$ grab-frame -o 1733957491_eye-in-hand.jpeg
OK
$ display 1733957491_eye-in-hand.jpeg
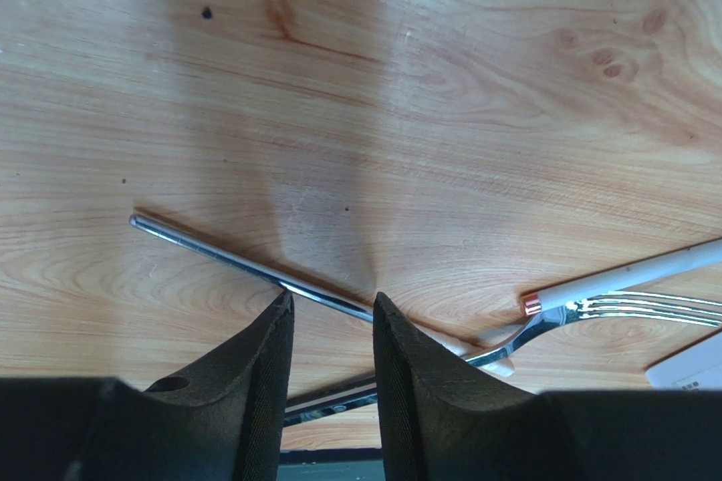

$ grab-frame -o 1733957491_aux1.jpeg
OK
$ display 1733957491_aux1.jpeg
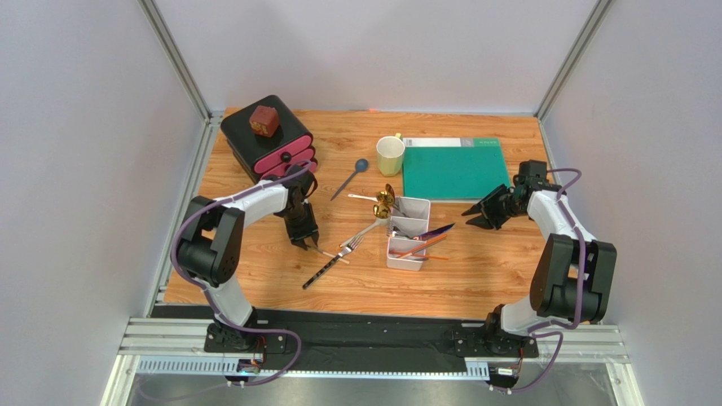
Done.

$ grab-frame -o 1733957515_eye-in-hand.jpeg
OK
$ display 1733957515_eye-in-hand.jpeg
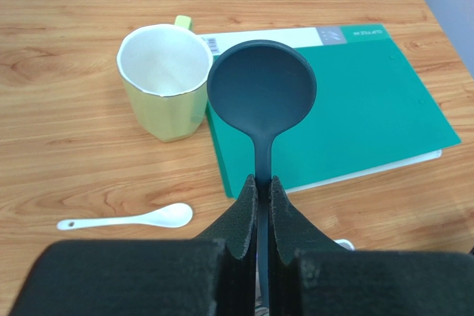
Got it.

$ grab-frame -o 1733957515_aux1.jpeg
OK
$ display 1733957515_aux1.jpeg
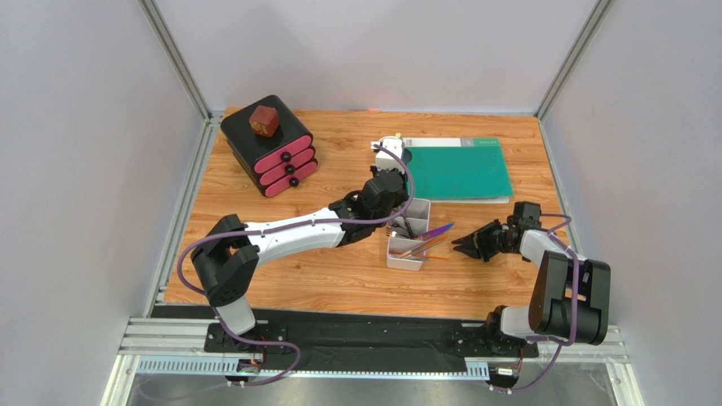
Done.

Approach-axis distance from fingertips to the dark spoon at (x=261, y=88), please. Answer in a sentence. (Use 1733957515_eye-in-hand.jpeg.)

The dark spoon at (x=261, y=88) lies ahead of the gripper tips, along the gripper axis, by 0.017m.

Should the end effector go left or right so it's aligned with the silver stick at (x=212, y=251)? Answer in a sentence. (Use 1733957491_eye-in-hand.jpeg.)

Horizontally, the silver stick at (x=212, y=251) is offset from the gripper to the left.

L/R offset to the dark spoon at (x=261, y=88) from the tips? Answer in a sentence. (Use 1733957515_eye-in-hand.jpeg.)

To line the gripper up with the dark spoon at (x=261, y=88), it needs to move 0.001m to the left.

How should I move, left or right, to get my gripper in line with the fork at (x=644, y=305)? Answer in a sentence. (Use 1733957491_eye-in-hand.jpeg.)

For alignment with the fork at (x=644, y=305), the direction of travel is right.

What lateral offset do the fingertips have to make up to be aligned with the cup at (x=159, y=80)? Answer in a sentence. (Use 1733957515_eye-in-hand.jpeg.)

With respect to the gripper tips, the lateral displacement of the cup at (x=159, y=80) is 0.121m to the left.

